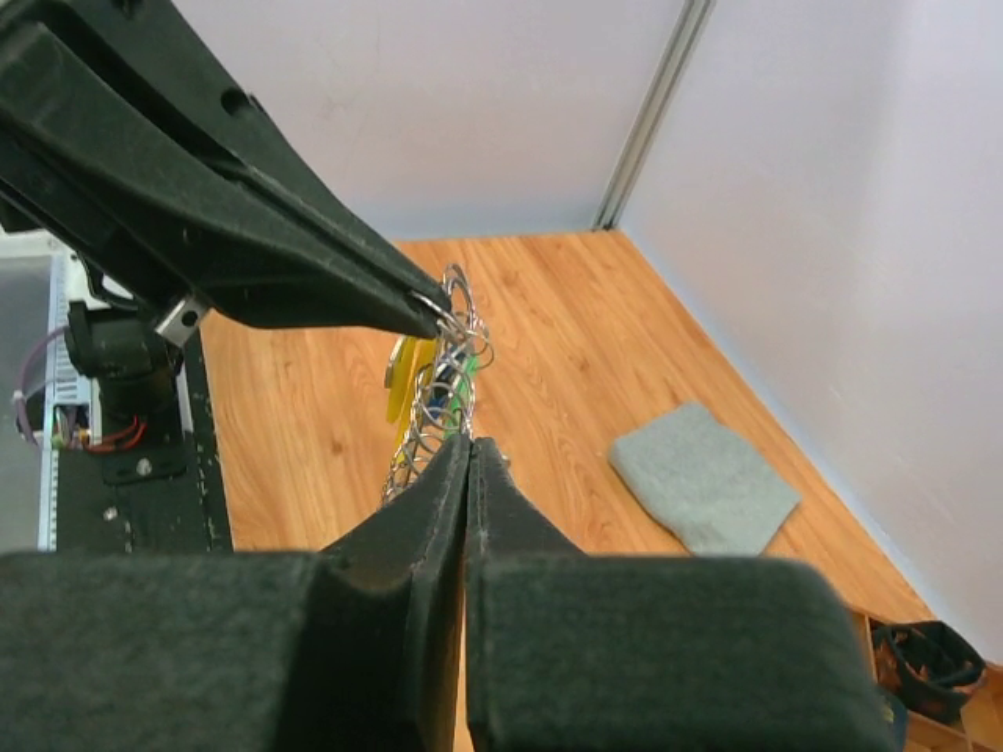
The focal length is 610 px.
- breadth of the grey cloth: 7.3 in
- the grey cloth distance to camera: 28.2 in
